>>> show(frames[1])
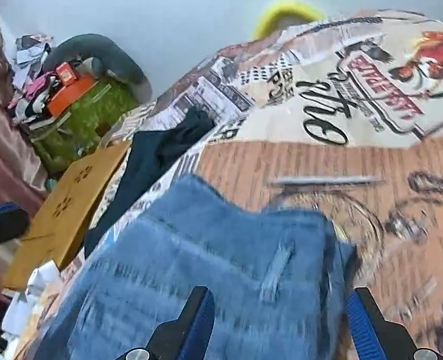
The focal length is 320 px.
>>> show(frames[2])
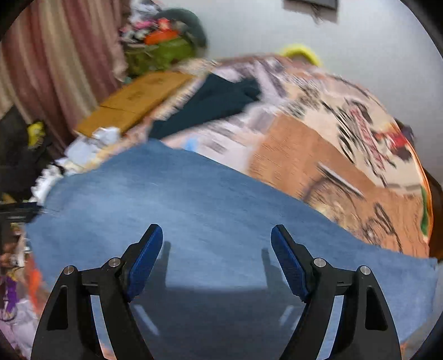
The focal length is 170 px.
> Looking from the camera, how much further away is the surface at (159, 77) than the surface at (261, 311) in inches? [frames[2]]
23.6 inches
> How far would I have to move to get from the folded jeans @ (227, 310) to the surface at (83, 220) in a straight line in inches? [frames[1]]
25.6 inches
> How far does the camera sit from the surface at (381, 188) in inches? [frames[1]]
12.2 inches
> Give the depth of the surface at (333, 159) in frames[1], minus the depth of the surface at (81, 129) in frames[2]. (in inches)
-6.5 inches
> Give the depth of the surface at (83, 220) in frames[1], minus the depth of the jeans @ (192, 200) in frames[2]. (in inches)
22.6 inches
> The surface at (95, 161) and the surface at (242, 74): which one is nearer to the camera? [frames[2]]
the surface at (95, 161)
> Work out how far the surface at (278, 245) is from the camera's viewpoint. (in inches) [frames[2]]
3.8 inches
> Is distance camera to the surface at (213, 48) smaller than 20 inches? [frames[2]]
no
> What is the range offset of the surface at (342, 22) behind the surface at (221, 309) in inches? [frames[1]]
17.4 inches
